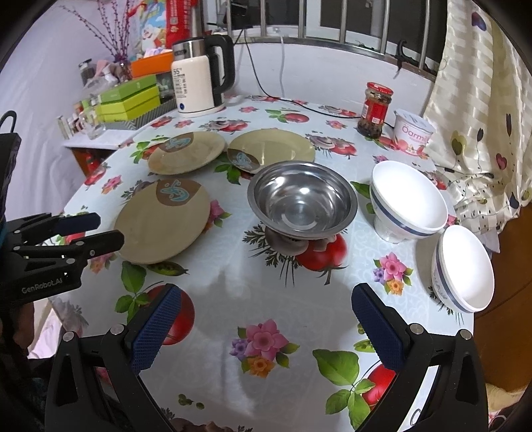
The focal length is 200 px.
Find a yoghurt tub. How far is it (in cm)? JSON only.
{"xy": [412, 131], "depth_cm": 34.1}
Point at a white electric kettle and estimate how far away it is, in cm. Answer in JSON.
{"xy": [198, 89], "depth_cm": 43.2}
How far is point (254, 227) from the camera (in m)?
0.250
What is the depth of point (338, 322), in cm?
17.7
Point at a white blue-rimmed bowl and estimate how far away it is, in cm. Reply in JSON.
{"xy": [409, 206], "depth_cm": 22.3}
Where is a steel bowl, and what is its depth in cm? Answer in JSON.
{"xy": [303, 200], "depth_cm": 27.6}
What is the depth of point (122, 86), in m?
0.408
